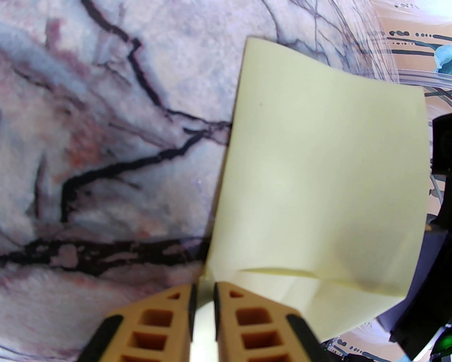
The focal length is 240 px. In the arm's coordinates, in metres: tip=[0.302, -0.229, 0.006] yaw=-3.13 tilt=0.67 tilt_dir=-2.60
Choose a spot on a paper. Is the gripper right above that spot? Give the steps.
Paper: pixel (289, 233)
Where the gripper would land: (192, 283)
Offset right in the picture ≈ 0.045 m
Offset up in the picture ≈ 0.016 m
Picture right, in the arm's axes = (cos(yaw), sin(yaw)) = (cos(-3.13), sin(-3.13)) = (-1.000, -0.012)
Picture up, in the arm's axes = (-sin(yaw), cos(yaw)) = (0.012, -1.000)
Move = offset right × picture right + offset up × picture up = 0.045 × (-1.000, -0.012) + 0.016 × (0.012, -1.000) = (-0.045, -0.017) m
Goal = tip + move = (0.302, -0.229) + (-0.045, -0.017) = (0.257, -0.246) m
Length of the move = √((-0.045)² + (-0.017)²) = 0.048 m
Lined up (within 0.02 m)? 0.048 ≥ 0.02, so no
